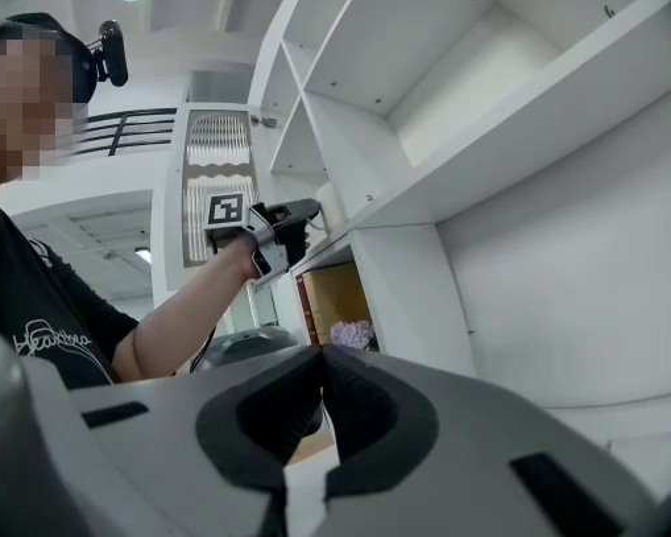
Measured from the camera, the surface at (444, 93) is 30cm away.
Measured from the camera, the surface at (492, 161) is 16cm away.
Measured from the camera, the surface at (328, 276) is 44cm away.
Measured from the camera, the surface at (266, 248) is 28cm away.
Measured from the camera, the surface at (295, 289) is 50cm away.
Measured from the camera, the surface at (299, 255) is 35cm away.
